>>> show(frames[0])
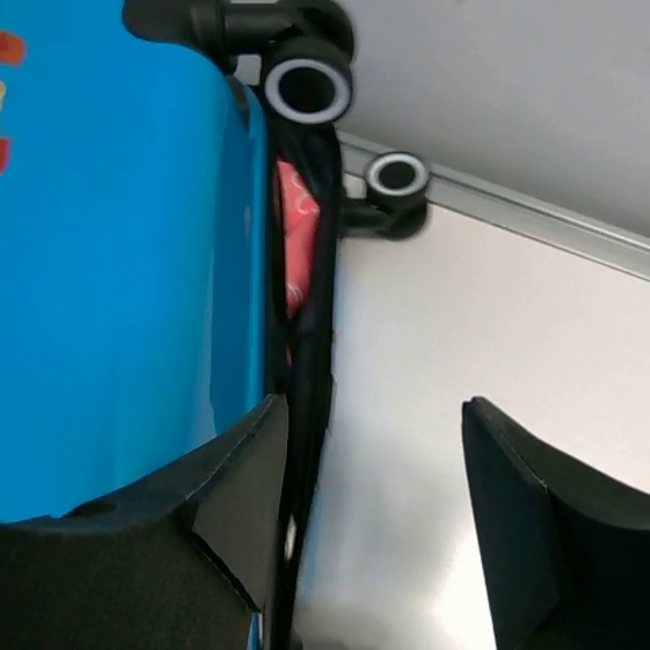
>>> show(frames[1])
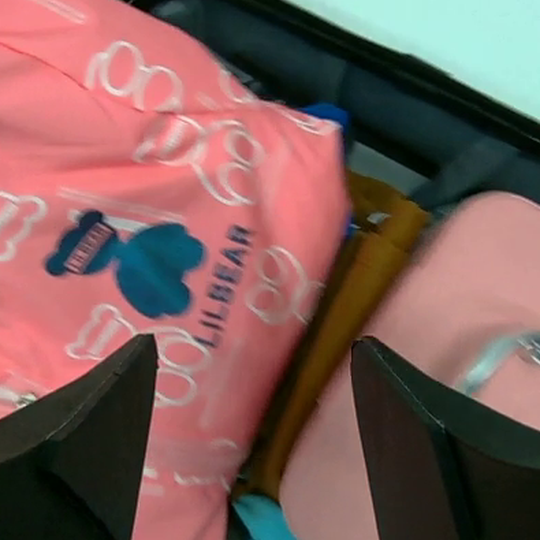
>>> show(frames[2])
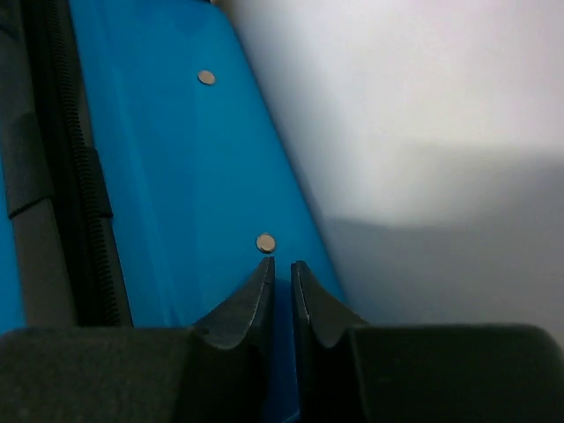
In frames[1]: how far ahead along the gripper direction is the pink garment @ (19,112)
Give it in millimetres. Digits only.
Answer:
111
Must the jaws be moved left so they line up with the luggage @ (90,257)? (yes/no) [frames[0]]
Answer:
Yes.
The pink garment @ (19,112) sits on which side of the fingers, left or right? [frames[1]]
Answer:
left
